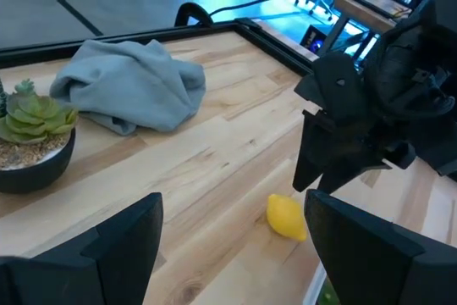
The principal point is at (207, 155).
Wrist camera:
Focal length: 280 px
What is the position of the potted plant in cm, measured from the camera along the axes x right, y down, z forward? [-17.4, -2.0, 23.7]
